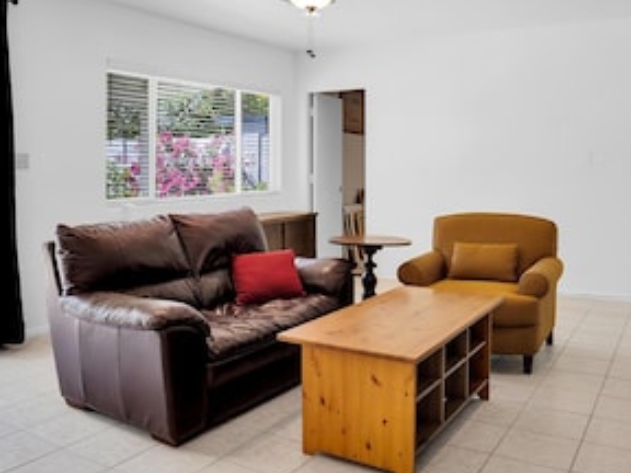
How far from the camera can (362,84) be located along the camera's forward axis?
7249 millimetres

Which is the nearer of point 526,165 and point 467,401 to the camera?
point 467,401

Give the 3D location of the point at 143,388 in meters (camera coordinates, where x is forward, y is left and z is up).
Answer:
(3.00, 0.78, -0.67)

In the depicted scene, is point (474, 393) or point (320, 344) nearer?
point (320, 344)

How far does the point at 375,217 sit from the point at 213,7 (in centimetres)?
301

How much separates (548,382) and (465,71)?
3.64 metres

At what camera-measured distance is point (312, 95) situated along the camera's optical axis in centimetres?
776

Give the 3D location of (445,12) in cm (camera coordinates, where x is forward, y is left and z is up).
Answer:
(565, -111, 194)

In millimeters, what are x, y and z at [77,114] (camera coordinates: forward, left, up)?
(4964, 1846, 946)

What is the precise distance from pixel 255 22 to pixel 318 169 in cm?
232

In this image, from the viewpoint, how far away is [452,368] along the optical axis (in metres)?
3.25

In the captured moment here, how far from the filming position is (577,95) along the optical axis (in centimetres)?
619

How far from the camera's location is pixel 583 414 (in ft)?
11.4

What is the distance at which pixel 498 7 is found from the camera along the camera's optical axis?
5.51 meters

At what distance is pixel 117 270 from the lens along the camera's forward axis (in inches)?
137

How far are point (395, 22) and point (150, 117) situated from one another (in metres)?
2.42

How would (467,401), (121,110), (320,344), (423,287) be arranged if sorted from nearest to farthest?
(320,344), (467,401), (423,287), (121,110)

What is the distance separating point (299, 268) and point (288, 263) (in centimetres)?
15

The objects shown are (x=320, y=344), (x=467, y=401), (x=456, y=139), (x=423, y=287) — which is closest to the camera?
(x=320, y=344)

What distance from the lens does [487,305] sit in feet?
11.7

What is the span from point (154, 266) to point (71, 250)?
0.50m

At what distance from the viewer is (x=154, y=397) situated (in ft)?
9.73
